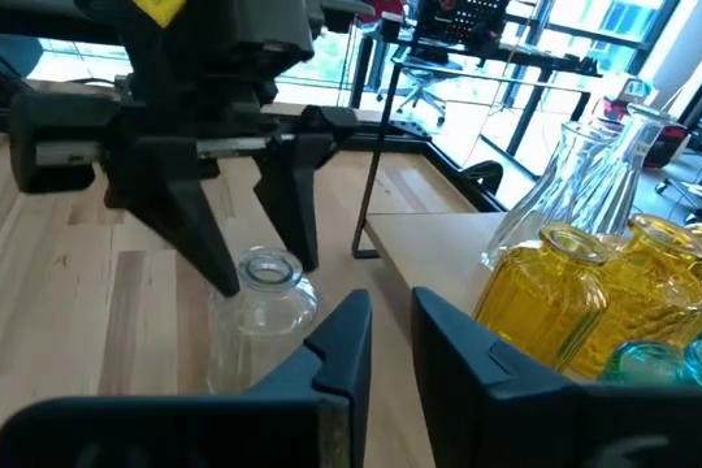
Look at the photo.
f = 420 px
Prompt: To center the yellow vase seen at [541, 307] on the gripper's axis, what sideways and vertical motion is required, in m?
Response: Right 0.089 m; down 0.057 m.

Prompt: Tell me how far into the scene the yellow vase seen at [541, 307] sits, measured from the camera. I need it in m.
Response: 0.220 m.

